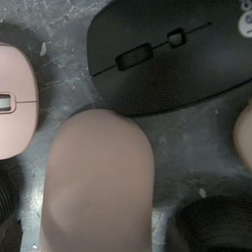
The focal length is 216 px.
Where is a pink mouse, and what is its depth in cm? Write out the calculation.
Position in the image: (99, 195)
Endpoints: (42, 202), (152, 204)
Apparent size = sqrt((152 - 42)**2 + (204 - 202)**2) = 110 px
Physical size ~ 5.1 cm
Depth = focal length * physical size / apparent size = 216 * 5.1 / 110 = 10.0 cm
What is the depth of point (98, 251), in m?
0.088
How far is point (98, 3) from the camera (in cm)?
12.0
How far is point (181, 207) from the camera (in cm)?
12.5
